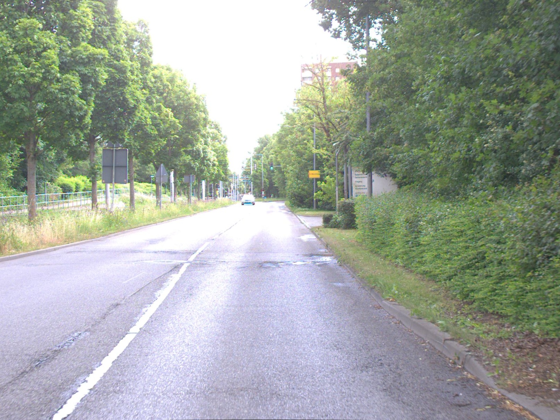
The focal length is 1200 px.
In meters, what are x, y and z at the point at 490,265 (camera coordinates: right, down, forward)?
(2.45, 0.64, 14.06)

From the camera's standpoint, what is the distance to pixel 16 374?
10096 millimetres

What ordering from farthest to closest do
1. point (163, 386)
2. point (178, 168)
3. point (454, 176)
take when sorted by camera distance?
1. point (178, 168)
2. point (454, 176)
3. point (163, 386)

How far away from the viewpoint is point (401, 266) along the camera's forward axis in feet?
74.6

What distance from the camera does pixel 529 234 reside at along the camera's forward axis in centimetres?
1234

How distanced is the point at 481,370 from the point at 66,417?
3720 millimetres

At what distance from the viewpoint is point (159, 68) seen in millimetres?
62718

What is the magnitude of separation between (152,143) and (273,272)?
39801 millimetres

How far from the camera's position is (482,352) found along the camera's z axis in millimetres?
10729

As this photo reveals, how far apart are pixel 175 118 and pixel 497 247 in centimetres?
5058

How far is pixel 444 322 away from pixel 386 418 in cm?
478

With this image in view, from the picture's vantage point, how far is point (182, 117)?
209 feet

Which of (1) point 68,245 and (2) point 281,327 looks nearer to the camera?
(2) point 281,327

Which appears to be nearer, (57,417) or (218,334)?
(57,417)

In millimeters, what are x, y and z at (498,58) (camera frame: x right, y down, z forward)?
(2477, -1702, 13628)

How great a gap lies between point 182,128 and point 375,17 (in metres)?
33.3

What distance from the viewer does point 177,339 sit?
1293 centimetres

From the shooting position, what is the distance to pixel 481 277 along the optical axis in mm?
14600

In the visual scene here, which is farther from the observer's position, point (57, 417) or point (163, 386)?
point (163, 386)

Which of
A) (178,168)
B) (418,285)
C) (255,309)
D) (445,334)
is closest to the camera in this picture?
(445,334)

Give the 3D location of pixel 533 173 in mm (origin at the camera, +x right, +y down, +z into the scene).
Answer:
(3024, -438, 14379)

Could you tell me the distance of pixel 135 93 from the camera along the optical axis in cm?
4925

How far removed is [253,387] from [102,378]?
131 cm
